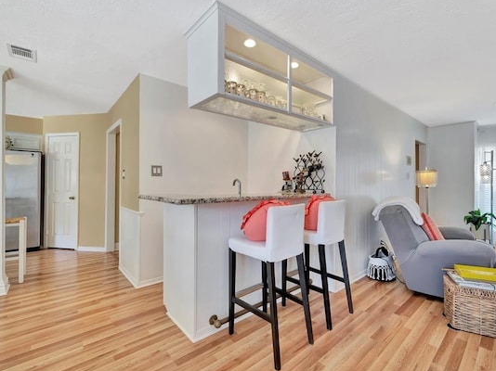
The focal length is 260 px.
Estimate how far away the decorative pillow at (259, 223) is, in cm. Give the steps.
Opposite edges: (274, 199), (248, 239)
Real span ≈ 33.5 cm
Span in pixels = √((274 - 248)² + (239 - 199)²) = 48 px
Depth = focal length · real span / span in pixels = 260 · 33.5 / 48 = 181.5 cm
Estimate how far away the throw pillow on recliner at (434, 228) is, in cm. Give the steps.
Opposite edges: (422, 212), (438, 240)
Real span ≈ 35.1 cm
Span in pixels = √((438 - 422)² + (240 - 212)²) = 32 px
Depth = focal length · real span / span in pixels = 260 · 35.1 / 32 = 285.2 cm
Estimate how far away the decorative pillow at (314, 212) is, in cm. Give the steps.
Opposite edges: (327, 194), (305, 230)
Real span ≈ 37.4 cm
Span in pixels = √((327 - 305)² + (230 - 194)²) = 42 px
Depth = focal length · real span / span in pixels = 260 · 37.4 / 42 = 231.5 cm
